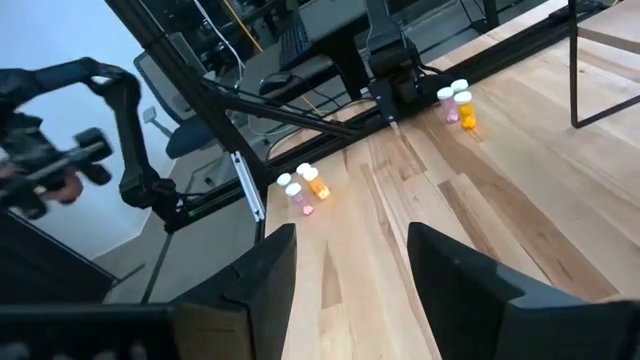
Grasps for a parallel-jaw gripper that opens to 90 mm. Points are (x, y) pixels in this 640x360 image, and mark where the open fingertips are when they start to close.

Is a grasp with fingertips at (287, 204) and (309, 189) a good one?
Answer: Yes

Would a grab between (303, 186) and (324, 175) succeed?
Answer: Yes

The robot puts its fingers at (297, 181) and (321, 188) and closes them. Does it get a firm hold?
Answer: No

